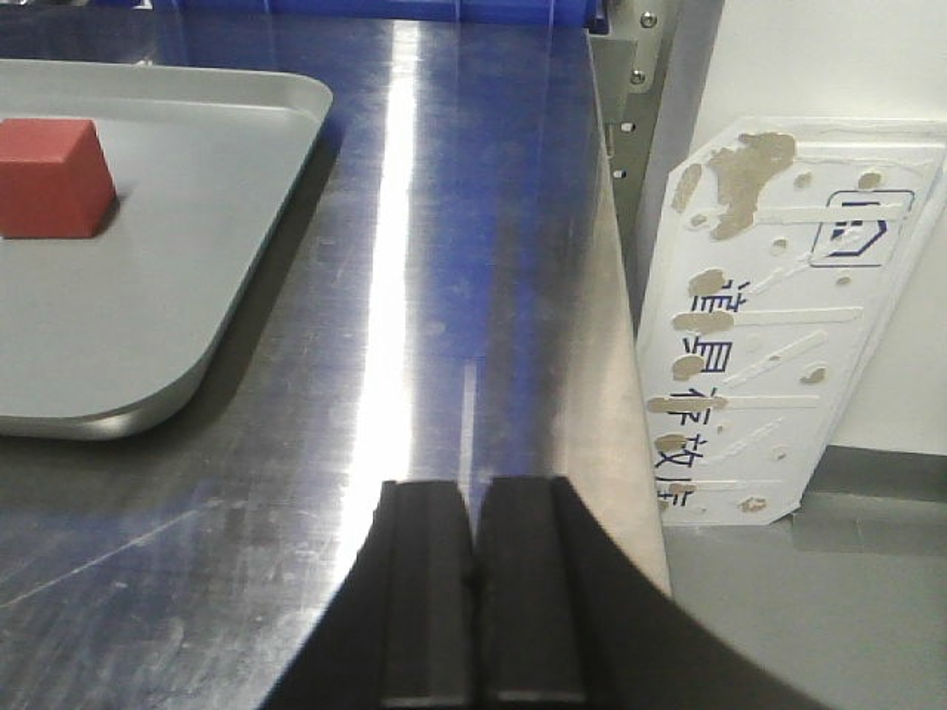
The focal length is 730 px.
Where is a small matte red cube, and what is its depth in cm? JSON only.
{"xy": [55, 178], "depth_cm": 28.2}
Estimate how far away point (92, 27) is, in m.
0.508
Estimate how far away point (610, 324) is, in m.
0.276
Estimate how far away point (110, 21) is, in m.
0.516
